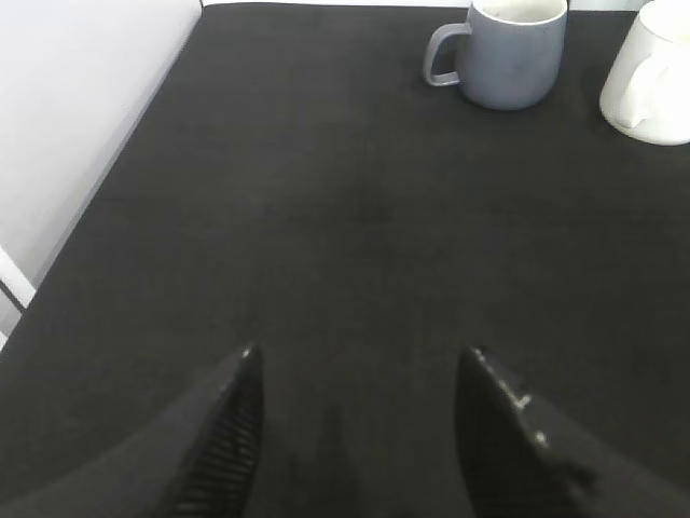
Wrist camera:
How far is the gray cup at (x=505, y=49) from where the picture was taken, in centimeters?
about 43.2 centimeters
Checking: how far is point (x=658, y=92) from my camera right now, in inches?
about 15.9 inches
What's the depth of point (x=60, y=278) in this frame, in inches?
about 14.3 inches
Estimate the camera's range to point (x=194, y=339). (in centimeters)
about 32.8 centimeters
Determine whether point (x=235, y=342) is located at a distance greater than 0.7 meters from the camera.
no
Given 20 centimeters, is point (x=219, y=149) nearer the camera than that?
no
